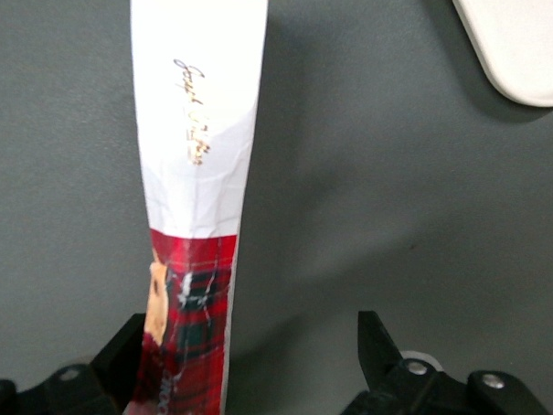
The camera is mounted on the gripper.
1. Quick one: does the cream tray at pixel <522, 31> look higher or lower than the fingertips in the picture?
Higher.
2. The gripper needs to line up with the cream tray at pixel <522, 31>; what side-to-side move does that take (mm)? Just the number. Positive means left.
-136
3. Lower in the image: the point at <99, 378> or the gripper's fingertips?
The point at <99, 378>.
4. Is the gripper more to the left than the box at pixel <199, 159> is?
No.
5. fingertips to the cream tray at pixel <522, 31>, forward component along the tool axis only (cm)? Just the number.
3.8
